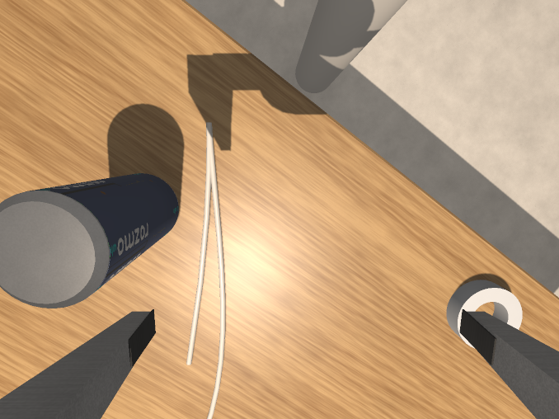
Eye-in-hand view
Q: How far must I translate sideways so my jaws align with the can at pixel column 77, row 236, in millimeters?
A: left: 96mm
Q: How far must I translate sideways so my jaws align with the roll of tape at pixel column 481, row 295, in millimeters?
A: right: 155mm
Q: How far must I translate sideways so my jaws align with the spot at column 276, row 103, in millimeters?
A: left: 14mm
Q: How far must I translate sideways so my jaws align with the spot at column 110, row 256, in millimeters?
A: left: 86mm
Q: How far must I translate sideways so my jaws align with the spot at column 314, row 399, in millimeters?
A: right: 19mm
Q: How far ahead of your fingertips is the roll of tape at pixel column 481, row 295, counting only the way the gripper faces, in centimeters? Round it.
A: 16cm
